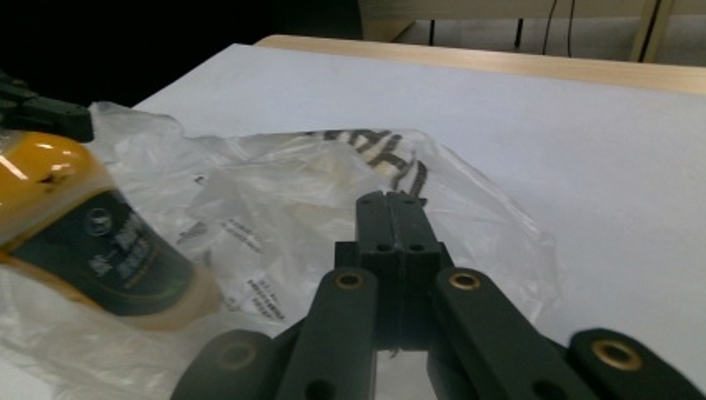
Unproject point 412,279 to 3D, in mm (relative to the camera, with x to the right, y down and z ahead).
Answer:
(13, 18, 81)

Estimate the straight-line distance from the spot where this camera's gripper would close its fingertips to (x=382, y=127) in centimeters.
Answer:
22.6

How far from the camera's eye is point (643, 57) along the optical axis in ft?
3.913

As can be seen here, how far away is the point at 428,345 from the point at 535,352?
30 mm

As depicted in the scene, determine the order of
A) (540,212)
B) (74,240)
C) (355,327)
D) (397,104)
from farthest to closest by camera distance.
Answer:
(397,104) > (540,212) > (74,240) > (355,327)

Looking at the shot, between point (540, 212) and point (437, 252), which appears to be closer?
point (437, 252)

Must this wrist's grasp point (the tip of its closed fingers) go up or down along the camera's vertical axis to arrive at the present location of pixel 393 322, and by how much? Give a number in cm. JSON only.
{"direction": "down", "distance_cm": 2.1}

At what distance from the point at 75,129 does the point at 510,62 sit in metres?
0.376

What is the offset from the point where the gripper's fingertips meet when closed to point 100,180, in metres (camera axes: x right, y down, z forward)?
(-0.124, -0.015, 0.052)

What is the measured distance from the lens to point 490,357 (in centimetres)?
5.2

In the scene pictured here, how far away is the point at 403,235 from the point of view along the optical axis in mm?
88

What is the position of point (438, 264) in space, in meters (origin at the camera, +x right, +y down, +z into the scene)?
(0.019, 0.014, 0.081)

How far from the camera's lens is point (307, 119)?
14.64 inches

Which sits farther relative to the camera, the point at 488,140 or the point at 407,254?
the point at 488,140

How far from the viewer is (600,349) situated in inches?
2.21

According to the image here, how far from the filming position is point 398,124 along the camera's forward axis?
32.4 centimetres

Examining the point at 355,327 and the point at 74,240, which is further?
the point at 74,240

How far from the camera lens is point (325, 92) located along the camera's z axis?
0.402 m

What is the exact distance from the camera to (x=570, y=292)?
0.181 meters

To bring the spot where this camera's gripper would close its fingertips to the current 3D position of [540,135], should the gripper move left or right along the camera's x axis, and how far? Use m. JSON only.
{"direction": "right", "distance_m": 0.129}

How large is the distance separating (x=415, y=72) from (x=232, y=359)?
375mm

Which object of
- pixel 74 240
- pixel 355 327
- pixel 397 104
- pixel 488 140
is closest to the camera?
pixel 355 327

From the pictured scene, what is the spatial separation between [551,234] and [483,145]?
9.2 centimetres

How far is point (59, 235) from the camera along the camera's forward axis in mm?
153

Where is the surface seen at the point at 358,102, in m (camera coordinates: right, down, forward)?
(0.007, -0.099, 0.368)

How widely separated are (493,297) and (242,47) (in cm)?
61.5
